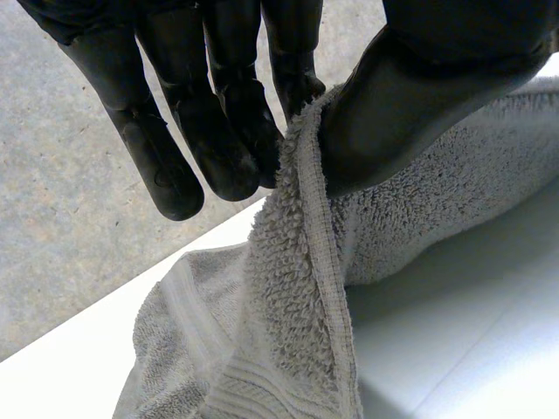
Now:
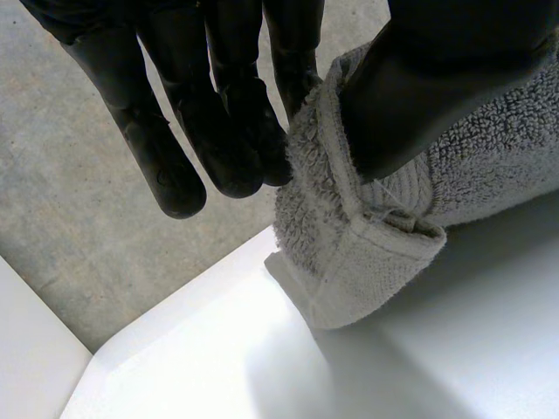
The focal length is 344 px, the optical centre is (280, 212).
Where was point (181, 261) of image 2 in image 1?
[56, 300]
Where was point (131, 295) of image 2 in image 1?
out of view
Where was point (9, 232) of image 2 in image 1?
out of view
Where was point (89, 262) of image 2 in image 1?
out of view
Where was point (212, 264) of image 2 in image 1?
[93, 303]
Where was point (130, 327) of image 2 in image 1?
out of view
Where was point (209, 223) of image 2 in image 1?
[92, 260]
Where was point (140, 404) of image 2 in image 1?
out of view
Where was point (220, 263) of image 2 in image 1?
[101, 302]
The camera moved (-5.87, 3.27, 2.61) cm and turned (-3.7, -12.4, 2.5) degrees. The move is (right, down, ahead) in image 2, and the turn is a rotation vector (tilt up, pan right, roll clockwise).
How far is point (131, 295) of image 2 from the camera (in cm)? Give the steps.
In image 1: out of view, so can't triangulate
Depth ≈ 59.9 cm
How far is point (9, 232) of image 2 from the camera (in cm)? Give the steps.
In image 1: out of view, so can't triangulate
Depth ≈ 54.1 cm
